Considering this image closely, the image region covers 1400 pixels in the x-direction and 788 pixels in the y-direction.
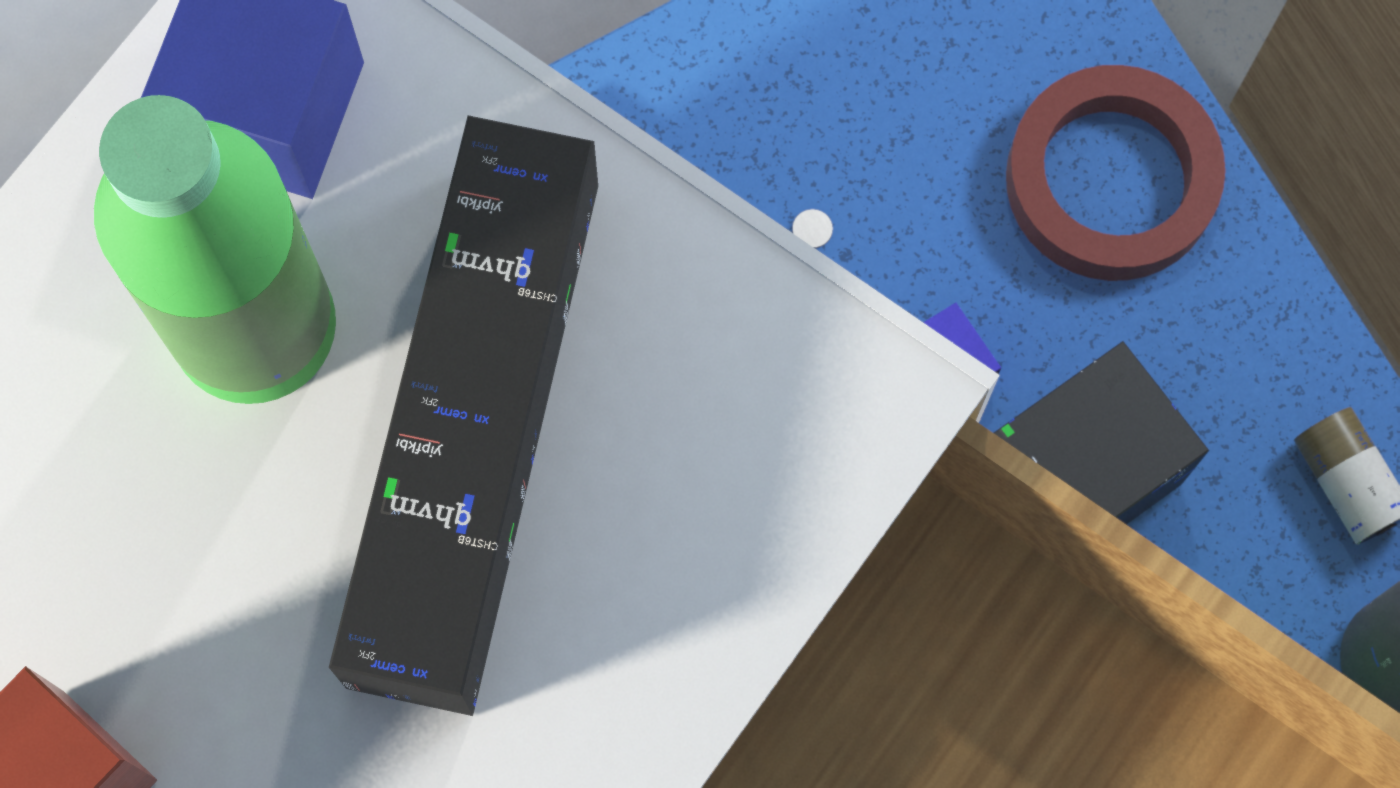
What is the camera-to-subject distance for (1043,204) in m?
1.36

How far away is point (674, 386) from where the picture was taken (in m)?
0.86

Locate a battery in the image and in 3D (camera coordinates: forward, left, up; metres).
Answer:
(1352, 474), at (1.320, -0.322, -0.040)

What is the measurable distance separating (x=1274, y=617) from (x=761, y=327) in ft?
1.81

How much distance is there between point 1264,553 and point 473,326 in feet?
2.09

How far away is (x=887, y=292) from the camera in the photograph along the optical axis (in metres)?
1.38

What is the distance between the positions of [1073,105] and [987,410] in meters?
0.16

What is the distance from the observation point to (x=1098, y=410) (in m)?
1.28

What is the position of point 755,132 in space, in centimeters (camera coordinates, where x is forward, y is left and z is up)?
(139.8, -2.9, 13.7)

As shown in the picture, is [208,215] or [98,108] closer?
[208,215]

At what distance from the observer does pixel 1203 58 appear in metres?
2.39

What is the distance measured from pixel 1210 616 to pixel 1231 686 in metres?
0.07

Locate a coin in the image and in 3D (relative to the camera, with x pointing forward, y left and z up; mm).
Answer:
(813, 227), at (1382, -59, 86)

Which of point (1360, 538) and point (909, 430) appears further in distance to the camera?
point (1360, 538)

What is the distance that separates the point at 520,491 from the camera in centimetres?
83.7

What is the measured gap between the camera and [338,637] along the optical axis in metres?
0.80

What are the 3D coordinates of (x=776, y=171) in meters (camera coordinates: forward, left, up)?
(1.392, -0.040, 0.116)

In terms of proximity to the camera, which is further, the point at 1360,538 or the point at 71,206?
the point at 1360,538

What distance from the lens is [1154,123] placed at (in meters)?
1.40
